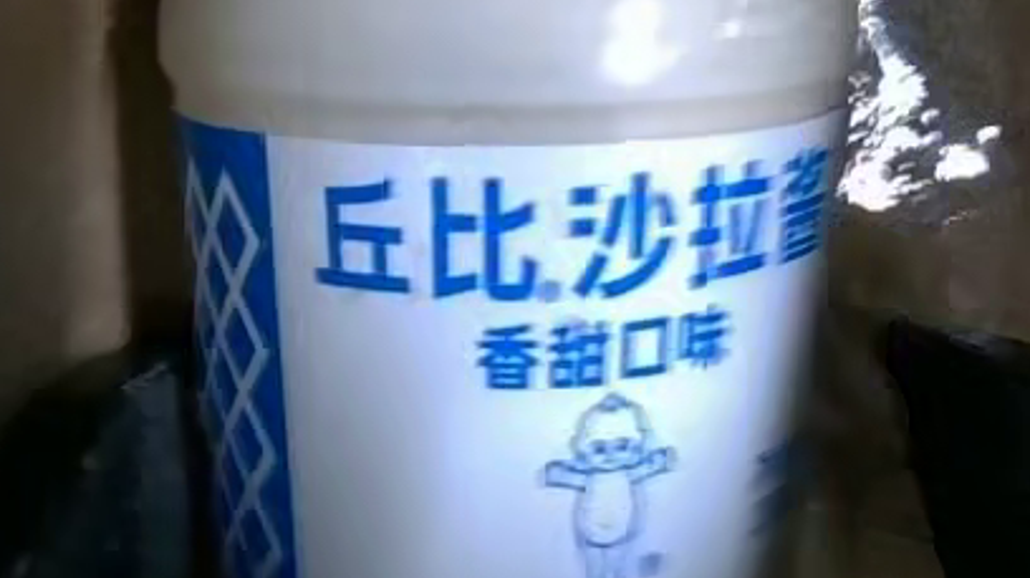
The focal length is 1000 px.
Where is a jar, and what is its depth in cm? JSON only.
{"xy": [503, 319], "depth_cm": 6.6}
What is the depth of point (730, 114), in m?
0.07
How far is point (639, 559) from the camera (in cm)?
7.3
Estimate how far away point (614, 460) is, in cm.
7.0
